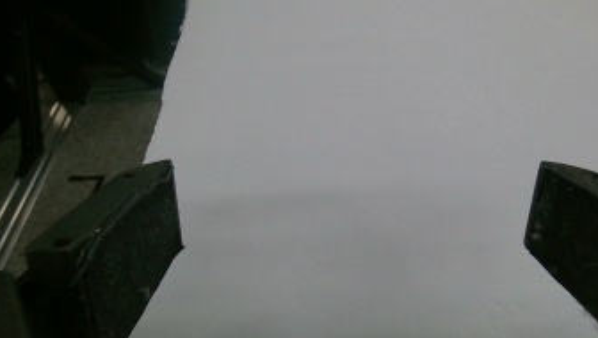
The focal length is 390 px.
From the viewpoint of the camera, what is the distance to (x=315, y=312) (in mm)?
145

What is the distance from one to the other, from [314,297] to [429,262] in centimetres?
5.0

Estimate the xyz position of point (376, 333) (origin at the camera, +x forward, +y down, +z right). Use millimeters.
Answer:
(138, 60, 28)

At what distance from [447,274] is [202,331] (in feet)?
0.32

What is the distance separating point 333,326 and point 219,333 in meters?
0.04

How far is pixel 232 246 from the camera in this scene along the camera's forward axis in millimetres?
167

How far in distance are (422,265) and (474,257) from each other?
22mm

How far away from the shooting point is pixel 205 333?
143 millimetres

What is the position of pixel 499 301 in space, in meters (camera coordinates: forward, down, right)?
(0.143, 0.050, 0.076)

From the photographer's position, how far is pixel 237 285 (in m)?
0.15

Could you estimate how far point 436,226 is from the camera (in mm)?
167

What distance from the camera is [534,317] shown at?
0.452 ft

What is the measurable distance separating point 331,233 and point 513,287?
74 mm

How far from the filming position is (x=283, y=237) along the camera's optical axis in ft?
0.55

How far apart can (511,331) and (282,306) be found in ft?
0.28

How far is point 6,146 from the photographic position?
1078mm

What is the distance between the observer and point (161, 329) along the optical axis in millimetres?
144

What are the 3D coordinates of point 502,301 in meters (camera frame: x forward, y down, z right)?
(0.143, 0.050, 0.078)
